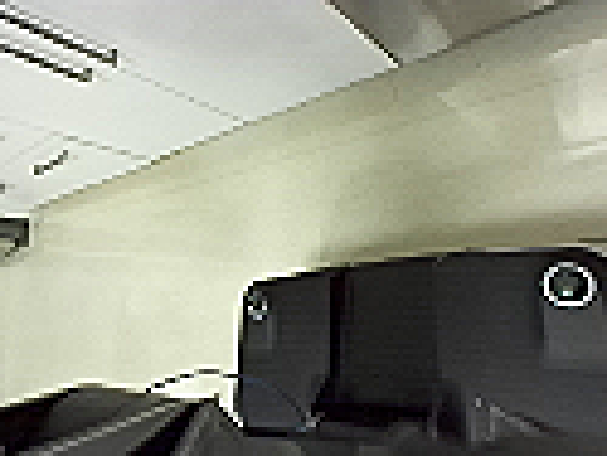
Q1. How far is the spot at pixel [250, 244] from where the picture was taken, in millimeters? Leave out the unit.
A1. 1303

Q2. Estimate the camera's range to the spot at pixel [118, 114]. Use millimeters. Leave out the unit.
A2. 1164

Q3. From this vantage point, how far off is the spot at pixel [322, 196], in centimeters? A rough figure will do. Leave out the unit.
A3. 116

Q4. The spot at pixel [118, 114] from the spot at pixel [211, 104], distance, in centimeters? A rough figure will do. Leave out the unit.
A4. 26

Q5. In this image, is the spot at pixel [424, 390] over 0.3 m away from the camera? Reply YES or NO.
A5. YES

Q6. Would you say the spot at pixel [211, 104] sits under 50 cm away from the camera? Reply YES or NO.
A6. NO

